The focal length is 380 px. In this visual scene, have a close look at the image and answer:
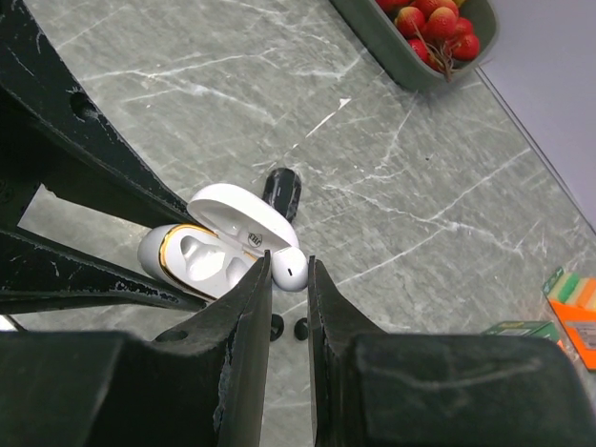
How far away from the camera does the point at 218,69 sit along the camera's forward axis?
0.42 m

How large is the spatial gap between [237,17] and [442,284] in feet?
1.40

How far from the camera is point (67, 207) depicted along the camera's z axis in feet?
1.06

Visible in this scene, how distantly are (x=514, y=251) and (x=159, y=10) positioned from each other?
58.7 cm

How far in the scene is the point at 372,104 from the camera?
0.52 m

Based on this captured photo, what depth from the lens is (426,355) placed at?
3.2cm

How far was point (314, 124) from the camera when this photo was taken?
18.25 inches

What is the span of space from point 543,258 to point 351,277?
1.248 ft

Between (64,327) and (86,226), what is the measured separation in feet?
0.28

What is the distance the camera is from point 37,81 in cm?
9.7

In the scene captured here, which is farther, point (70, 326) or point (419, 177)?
point (419, 177)

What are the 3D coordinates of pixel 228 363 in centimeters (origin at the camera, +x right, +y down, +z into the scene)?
(-1.2, 2.4, 6.3)

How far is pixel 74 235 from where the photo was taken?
0.32 metres

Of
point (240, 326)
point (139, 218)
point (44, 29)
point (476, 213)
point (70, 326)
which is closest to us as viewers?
point (240, 326)

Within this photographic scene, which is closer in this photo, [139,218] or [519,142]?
[139,218]

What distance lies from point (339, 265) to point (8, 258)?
1.177 feet

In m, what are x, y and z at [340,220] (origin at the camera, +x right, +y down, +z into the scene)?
(0.051, -0.004, 0.447)

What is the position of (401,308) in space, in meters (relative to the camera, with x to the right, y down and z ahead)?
(0.127, 0.103, 0.455)

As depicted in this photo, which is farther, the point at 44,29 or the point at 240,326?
the point at 44,29

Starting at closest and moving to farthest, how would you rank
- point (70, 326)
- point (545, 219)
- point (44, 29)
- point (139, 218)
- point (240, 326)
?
point (240, 326), point (139, 218), point (70, 326), point (44, 29), point (545, 219)

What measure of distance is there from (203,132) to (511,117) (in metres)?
0.56

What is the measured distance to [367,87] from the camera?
51.9 centimetres

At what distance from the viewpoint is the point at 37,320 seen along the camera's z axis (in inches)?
11.69
